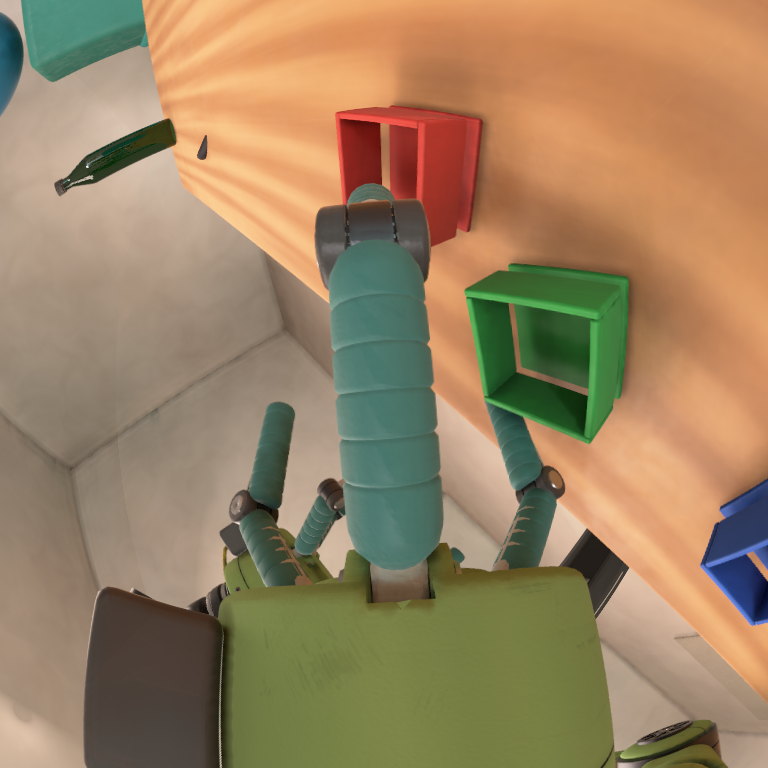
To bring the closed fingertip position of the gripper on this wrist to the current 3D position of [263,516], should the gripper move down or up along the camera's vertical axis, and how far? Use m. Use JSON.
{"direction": "down", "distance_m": 0.061}

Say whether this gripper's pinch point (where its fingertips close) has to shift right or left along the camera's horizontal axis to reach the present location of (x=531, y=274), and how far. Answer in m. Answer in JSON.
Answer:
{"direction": "right", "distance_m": 0.052}

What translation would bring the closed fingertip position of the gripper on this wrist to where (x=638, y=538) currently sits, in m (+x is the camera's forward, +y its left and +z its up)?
(0.003, -0.137, -0.096)

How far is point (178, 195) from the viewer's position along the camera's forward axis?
200.5 cm

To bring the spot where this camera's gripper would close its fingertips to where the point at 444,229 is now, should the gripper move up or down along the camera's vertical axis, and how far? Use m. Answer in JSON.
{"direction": "up", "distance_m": 0.047}

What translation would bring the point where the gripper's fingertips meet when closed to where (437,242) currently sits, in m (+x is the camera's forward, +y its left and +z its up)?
(-0.008, -0.021, 0.042)

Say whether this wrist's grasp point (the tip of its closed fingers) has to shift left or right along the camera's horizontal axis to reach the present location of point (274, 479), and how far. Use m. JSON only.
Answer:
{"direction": "left", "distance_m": 0.042}

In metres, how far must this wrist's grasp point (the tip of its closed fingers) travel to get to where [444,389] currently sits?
0.099

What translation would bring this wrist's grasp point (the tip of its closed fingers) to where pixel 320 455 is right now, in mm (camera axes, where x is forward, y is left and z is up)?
(2584, 519, -597)

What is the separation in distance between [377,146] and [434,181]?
4.9 cm

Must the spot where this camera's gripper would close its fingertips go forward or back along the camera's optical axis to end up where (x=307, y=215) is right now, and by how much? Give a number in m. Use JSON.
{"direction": "forward", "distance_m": 0.106}

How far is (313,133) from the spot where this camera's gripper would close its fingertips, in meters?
0.157

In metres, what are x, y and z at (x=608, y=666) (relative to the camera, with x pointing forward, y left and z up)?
(1.499, -1.650, -2.076)

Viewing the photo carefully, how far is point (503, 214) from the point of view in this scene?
115 millimetres

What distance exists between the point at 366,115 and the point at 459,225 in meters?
0.060

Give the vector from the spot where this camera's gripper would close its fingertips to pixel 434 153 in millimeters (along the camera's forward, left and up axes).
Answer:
(-39, -16, 62)

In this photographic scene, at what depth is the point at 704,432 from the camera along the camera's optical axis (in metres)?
0.085

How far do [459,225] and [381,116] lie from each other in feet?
0.189

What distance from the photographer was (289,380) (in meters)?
3.207

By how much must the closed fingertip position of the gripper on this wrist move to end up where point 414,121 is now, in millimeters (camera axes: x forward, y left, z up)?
(-48, -9, 69)
